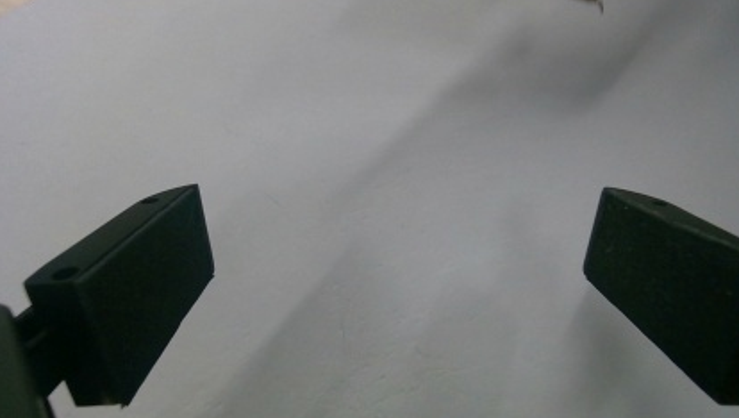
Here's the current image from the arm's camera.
Camera-wise, pixel (x=445, y=379) or pixel (x=134, y=327), which is closer?
Pixel (x=134, y=327).
Camera-wise, pixel (x=111, y=352) or pixel (x=59, y=247), which is closer?
Pixel (x=111, y=352).
Camera-wise, pixel (x=518, y=393) or pixel (x=20, y=88), which is closer?
Pixel (x=518, y=393).
How far away does pixel (x=63, y=34) sit from the point where this was shot?
25 centimeters.
Give the 3D distance separating pixel (x=111, y=352) and pixel (x=59, y=247).
12 centimeters.
How long would a straight line from pixel (x=63, y=34) to pixel (x=518, y=393) be?
32 centimeters.
